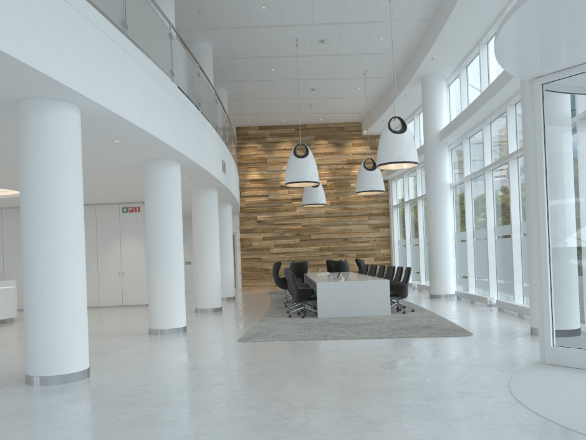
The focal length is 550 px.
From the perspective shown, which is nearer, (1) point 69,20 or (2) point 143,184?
(1) point 69,20

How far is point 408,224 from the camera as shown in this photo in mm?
20720

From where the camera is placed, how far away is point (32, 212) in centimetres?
602

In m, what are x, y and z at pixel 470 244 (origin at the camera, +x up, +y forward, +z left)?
(-0.65, 14.33, -4.64)

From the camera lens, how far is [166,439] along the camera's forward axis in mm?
3914

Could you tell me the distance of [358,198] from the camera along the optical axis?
2266 centimetres

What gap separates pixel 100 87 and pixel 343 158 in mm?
16891

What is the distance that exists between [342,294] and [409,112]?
33.2 feet

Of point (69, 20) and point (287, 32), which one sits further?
point (287, 32)

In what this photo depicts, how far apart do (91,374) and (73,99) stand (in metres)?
3.13

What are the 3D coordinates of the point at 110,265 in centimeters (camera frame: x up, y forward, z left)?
(-136, 1647, 542)

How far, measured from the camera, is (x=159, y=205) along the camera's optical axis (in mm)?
9820

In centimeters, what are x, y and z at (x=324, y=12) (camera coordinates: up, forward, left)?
(461, 1259, -71)

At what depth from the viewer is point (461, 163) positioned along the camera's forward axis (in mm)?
15241

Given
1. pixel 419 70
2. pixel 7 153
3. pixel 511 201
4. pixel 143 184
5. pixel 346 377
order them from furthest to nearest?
pixel 419 70, pixel 143 184, pixel 511 201, pixel 7 153, pixel 346 377

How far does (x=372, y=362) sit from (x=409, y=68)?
11.4 metres

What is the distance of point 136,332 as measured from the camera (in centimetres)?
1009

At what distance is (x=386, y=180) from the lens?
22699 millimetres

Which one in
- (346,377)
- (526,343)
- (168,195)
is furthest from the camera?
(168,195)

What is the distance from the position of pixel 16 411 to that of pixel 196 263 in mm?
8848

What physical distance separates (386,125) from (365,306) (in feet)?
12.4

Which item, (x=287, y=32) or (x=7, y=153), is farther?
(x=287, y=32)

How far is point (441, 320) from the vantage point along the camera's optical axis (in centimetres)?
1003
